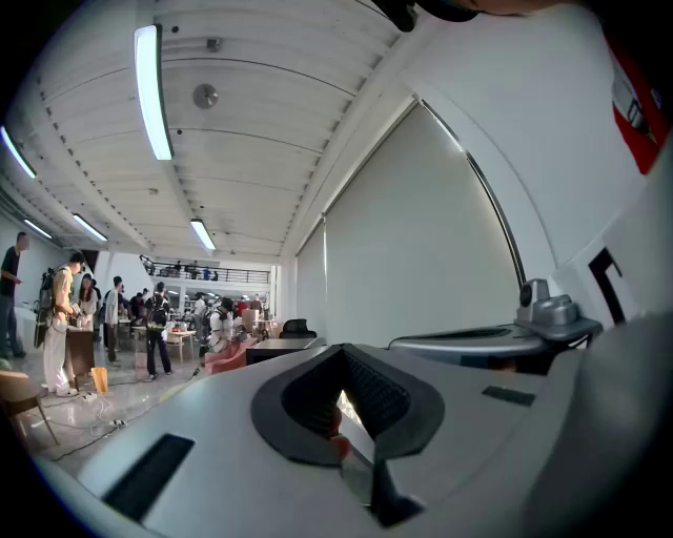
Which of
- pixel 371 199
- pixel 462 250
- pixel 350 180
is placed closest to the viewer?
pixel 462 250

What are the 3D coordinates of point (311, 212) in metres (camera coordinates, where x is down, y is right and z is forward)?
(-0.804, -0.399, 2.289)

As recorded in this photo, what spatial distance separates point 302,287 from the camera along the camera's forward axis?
9.743 feet

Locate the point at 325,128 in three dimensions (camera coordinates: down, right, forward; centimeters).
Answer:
(-136.1, -12.9, 127.6)

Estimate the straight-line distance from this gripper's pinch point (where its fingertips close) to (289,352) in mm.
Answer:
683

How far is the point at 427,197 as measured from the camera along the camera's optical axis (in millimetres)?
805

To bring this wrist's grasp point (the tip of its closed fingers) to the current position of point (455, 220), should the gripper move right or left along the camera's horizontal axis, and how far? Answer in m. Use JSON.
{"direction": "right", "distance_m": 0.563}

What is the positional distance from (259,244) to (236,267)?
1.905 metres

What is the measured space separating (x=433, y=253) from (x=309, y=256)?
2191 mm

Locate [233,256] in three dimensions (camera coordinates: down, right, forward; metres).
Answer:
(-0.255, -2.768, 3.774)

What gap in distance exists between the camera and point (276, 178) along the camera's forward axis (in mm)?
1841

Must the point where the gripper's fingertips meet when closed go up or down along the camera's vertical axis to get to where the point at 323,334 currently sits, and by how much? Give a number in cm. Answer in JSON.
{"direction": "down", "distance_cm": 82.0}

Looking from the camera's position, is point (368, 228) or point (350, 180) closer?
point (368, 228)

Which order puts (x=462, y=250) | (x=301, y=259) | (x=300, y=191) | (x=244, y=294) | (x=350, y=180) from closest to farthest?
(x=462, y=250) < (x=350, y=180) < (x=300, y=191) < (x=301, y=259) < (x=244, y=294)

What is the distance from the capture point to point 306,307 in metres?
2.641

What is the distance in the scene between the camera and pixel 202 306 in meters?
3.842

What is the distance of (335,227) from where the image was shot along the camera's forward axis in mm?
1856

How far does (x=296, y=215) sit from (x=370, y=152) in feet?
5.783

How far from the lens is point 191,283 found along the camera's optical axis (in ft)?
13.546

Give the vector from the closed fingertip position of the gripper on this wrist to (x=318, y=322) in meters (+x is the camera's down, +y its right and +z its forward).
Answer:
(0.721, -0.292, 2.022)

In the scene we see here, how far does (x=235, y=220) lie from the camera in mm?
2575

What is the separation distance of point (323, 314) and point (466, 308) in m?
1.658

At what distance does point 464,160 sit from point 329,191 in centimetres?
149.0

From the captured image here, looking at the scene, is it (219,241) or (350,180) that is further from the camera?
(219,241)

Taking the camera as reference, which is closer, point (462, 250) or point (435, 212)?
point (462, 250)

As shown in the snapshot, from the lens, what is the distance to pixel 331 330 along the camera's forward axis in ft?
5.706

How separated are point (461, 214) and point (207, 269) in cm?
623.7
